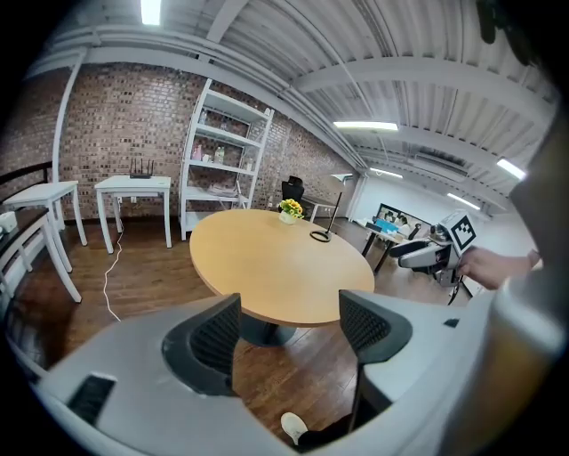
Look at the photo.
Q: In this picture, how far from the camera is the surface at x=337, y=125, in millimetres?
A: Approximately 2295 millimetres.
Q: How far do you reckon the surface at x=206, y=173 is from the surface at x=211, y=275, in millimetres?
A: Approximately 2261 millimetres.
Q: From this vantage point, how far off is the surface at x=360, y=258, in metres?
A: Approximately 0.796 metres.
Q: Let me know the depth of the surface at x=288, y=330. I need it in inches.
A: Approximately 38.2 inches.
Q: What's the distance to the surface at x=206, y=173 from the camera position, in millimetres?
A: Approximately 2013 millimetres.
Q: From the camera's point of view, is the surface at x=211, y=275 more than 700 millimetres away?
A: No.
